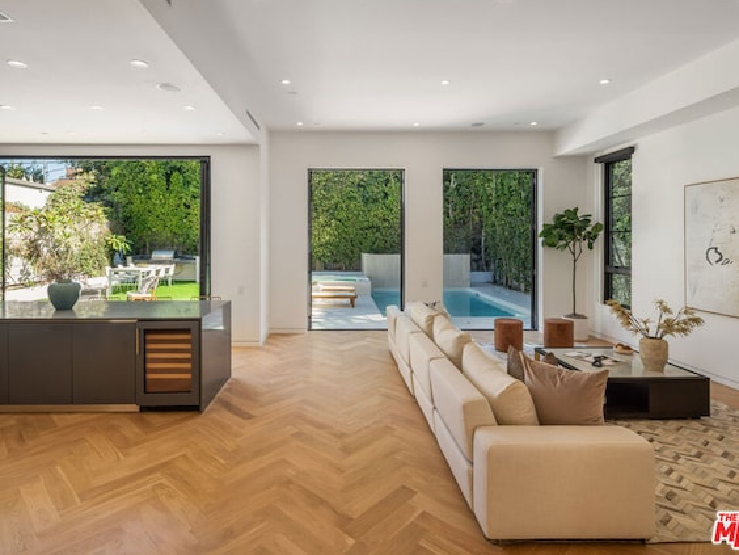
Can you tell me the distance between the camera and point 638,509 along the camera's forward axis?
212 centimetres

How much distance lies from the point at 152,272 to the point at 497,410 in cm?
601

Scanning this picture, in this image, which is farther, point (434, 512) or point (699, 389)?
point (699, 389)

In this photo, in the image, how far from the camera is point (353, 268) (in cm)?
772

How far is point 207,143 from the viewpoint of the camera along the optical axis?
6316mm

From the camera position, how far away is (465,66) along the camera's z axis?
15.3 feet

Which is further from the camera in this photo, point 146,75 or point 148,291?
point 148,291

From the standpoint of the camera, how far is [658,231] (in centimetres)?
580

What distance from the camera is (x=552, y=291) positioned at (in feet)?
24.7

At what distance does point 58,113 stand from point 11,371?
9.11 ft

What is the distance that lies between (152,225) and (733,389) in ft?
24.4

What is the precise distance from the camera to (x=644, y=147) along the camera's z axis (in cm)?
604

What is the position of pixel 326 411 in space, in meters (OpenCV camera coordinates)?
(-0.37, 1.14, 3.89)

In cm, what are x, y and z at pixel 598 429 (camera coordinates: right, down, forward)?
(110, 73, 222)

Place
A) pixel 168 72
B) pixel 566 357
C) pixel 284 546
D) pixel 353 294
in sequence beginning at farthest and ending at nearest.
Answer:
1. pixel 353 294
2. pixel 566 357
3. pixel 168 72
4. pixel 284 546

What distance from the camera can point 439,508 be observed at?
244 centimetres

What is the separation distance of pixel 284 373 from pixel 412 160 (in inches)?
160

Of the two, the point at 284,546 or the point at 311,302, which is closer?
the point at 284,546

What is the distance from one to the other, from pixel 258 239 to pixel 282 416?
3360mm

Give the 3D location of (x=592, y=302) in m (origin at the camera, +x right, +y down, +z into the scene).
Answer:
(3.57, 0.40, 7.40)

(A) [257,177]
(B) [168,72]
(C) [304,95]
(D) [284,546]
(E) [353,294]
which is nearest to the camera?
(D) [284,546]

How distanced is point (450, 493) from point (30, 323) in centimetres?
355

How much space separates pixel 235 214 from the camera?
650 cm
